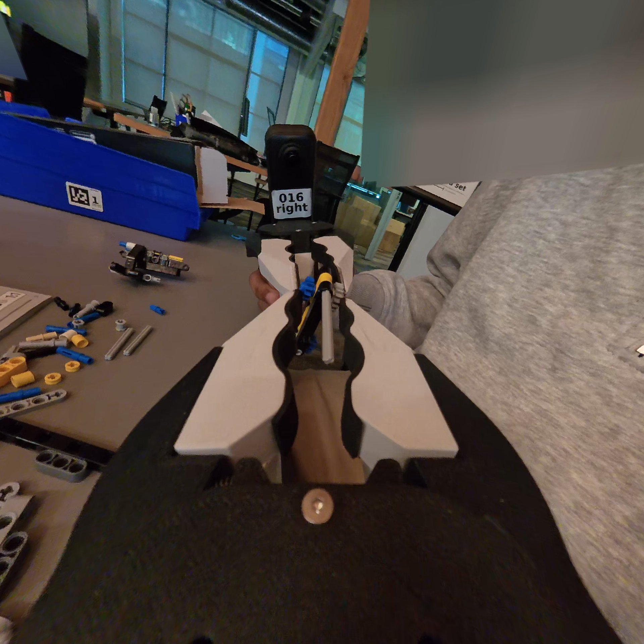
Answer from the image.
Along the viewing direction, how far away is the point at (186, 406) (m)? The depth is 0.074 m.
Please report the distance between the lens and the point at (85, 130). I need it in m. The camera is 0.379 m from the point at (85, 130).
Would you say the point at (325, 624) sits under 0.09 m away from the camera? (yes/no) Yes
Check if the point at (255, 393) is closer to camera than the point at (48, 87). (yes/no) Yes
